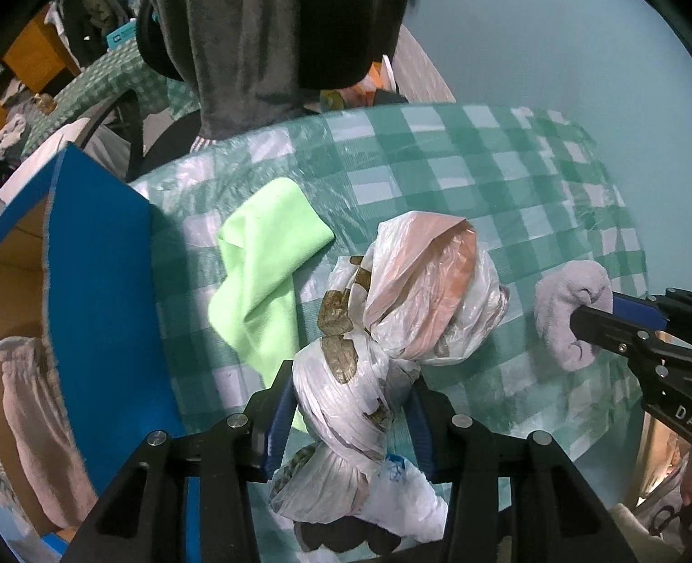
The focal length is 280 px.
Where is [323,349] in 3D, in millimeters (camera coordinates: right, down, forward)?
(-8, 25, 101)

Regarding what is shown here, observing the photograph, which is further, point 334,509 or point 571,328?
point 571,328

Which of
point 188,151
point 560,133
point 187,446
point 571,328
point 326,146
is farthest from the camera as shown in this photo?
point 188,151

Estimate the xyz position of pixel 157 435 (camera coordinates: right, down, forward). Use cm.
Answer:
(-5.9, 4.6, 6.2)

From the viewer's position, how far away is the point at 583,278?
11.0cm

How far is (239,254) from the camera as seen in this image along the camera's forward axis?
184 mm

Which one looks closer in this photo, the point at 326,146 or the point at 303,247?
the point at 303,247

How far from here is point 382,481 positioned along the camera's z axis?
0.14 m

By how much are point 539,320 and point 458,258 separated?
0.282ft

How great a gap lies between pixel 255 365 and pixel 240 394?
0.113 feet

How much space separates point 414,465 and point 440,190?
0.21 m

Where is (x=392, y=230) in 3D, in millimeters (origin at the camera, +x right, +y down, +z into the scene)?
(18, -19, 104)

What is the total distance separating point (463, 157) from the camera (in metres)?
0.22

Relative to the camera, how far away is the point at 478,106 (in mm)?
230

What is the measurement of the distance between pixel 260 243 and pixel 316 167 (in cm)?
8.0

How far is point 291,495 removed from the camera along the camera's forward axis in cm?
8.9

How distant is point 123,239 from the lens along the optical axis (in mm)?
152

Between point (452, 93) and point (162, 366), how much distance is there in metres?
0.81

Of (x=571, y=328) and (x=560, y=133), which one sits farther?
(x=560, y=133)

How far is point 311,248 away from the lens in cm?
18.7

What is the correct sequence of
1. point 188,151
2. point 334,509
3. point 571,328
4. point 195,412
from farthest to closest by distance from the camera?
1. point 188,151
2. point 195,412
3. point 571,328
4. point 334,509

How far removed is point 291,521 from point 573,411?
0.27m

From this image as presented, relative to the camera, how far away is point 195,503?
13.2cm
